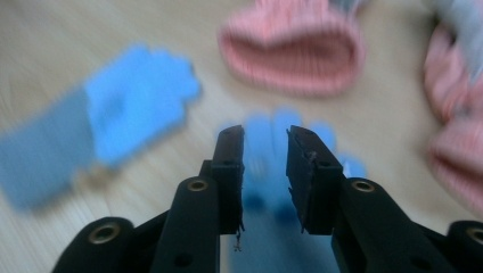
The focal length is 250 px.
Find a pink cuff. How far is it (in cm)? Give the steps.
Pixel: (292, 49)
Opposite edges: (220, 47), (363, 47)
Size in the image = 363 − 220 = 143 px
Actual size ≈ 9.4 cm
Depth = focal length × actual size / size in the image = 250 × 9.4 / 143 = 16.4 cm
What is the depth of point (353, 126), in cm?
17.2
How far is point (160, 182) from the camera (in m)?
0.149
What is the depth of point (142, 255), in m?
0.061
